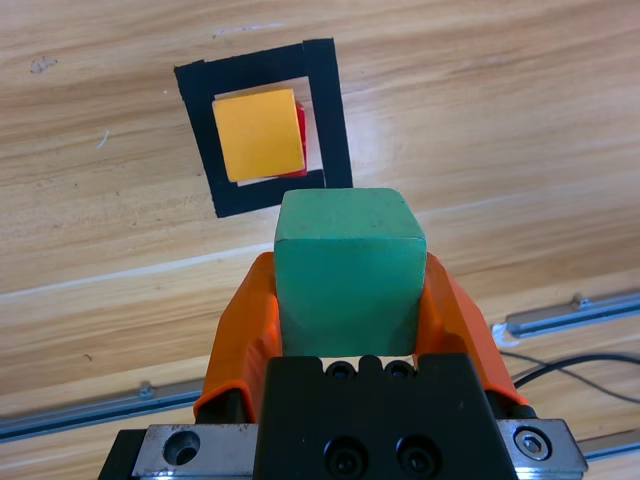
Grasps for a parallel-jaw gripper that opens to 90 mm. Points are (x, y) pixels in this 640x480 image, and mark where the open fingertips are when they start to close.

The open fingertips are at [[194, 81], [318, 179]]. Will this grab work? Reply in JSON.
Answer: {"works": true}

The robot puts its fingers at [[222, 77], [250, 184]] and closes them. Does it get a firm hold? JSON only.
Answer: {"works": true}

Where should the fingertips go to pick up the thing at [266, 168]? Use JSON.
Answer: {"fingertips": [[207, 138], [317, 120]]}

